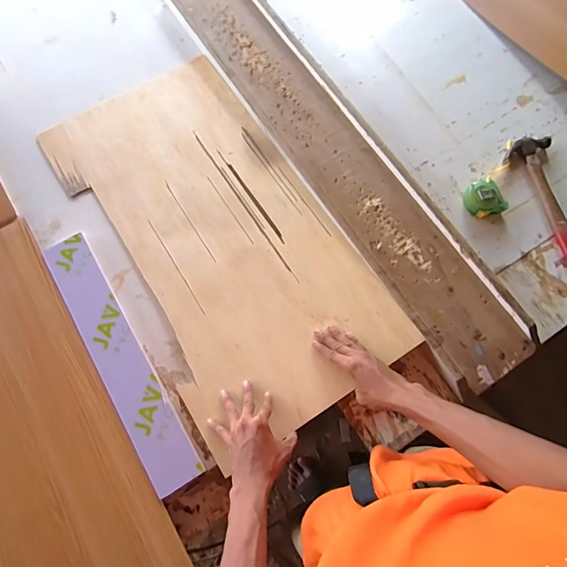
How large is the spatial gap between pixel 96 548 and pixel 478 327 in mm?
737

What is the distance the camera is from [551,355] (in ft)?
5.124

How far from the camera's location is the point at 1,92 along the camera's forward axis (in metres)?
0.905

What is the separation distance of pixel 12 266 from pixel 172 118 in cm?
44.5

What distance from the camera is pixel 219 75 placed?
922 millimetres

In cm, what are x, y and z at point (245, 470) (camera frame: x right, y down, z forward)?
(-5.3, 26.3, 56.8)

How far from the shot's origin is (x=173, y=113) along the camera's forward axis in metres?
0.891

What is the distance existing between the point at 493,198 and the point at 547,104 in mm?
319

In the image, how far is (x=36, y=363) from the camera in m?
0.704

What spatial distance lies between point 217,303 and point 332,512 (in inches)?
15.40

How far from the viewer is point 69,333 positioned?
72.2 cm

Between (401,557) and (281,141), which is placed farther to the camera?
(281,141)

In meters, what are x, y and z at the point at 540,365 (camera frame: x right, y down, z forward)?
(0.996, 0.317, 1.562)

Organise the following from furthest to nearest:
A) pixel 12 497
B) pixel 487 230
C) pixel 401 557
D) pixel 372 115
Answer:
pixel 372 115 > pixel 487 230 > pixel 12 497 > pixel 401 557

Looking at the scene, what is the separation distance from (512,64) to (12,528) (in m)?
1.370

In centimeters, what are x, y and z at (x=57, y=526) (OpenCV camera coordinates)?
(-35.8, 38.4, 63.7)

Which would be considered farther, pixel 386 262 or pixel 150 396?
pixel 386 262

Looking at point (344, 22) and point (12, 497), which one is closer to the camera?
point (12, 497)

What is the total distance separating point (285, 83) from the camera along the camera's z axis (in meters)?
0.903

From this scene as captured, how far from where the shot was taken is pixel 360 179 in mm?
827

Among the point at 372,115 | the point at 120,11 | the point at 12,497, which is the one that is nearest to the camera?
the point at 12,497

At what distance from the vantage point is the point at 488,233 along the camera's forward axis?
0.813 m

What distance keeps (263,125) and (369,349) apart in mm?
514
